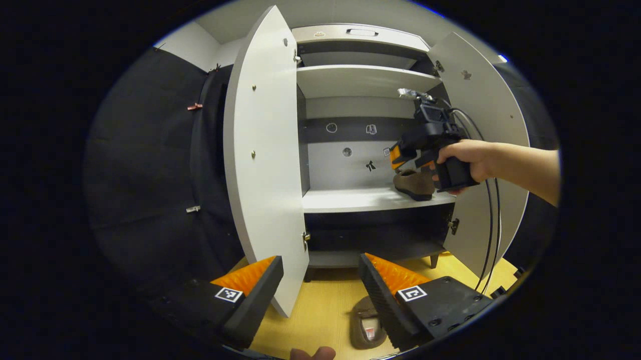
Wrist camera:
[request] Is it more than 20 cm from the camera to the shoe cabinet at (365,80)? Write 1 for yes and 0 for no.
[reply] 1
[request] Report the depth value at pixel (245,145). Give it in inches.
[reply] approximately 6.2 in
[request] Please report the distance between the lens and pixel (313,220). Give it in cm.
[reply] approximately 70.5 cm
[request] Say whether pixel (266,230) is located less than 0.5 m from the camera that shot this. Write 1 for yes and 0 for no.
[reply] 1
